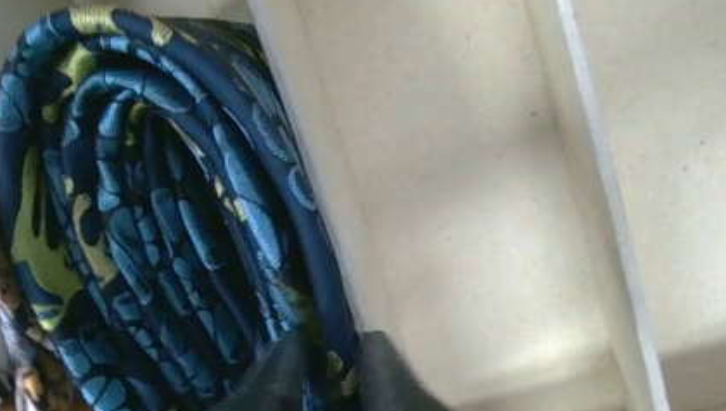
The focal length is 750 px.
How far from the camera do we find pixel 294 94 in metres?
0.154

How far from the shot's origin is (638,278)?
0.493ft

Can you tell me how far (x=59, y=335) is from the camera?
144 millimetres

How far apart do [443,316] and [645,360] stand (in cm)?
6.0

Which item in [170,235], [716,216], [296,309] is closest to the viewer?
[296,309]

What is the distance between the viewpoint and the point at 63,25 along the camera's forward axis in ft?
0.430

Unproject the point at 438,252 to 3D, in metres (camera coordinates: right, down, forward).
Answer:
(0.020, 0.013, 0.198)

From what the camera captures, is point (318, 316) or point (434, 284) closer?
point (318, 316)

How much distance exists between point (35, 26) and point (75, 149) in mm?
26

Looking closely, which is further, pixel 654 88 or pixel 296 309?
pixel 654 88

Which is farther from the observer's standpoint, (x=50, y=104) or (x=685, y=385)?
(x=685, y=385)

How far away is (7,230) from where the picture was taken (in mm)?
141

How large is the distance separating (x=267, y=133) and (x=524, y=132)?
8.4 centimetres

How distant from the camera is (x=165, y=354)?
6.25 inches

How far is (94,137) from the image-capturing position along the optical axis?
150 millimetres

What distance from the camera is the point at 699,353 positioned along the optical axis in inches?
7.57

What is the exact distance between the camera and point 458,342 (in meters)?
0.201

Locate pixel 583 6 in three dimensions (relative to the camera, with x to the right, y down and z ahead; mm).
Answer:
(52, -47, 183)

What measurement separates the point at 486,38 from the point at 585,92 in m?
0.049

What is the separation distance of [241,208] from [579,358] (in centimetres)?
11.0

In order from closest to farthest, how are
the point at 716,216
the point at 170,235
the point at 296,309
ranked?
the point at 296,309 → the point at 170,235 → the point at 716,216

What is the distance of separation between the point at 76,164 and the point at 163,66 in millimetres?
31

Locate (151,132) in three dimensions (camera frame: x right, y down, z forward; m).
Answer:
(-0.045, -0.015, 0.161)
